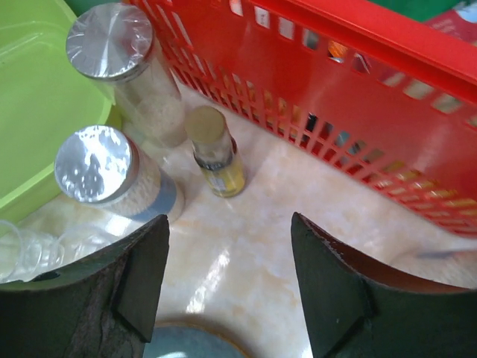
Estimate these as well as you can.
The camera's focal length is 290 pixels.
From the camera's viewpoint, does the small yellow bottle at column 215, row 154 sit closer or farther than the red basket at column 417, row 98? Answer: farther
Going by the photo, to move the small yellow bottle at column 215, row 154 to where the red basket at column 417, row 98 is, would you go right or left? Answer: right
